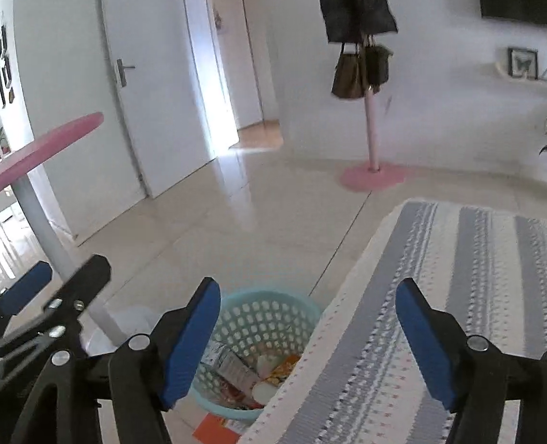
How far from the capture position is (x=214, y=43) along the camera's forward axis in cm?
233.5

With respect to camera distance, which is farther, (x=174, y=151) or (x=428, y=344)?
(x=174, y=151)

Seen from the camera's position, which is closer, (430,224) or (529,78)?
(430,224)

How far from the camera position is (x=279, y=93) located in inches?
74.33

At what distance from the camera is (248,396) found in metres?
0.509

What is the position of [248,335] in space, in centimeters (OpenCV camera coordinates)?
(-5.9, 24.4, 60.5)

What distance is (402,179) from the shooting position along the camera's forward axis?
1502 millimetres

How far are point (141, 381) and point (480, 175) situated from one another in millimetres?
1846

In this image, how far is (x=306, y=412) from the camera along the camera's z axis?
0.282m

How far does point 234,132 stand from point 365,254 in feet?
8.334

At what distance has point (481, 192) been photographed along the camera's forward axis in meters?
1.254

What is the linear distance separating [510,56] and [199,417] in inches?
79.41

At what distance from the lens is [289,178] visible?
183.2 cm

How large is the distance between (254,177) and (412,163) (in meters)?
1.026

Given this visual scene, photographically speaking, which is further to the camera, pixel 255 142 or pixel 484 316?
pixel 255 142

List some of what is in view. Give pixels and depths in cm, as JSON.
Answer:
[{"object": "striped cloth-covered tabletop", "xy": [528, 307], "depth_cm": 29.7}]

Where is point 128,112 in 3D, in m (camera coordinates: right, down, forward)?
(-1.003, -0.715, 1.730)

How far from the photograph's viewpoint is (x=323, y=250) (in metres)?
1.171
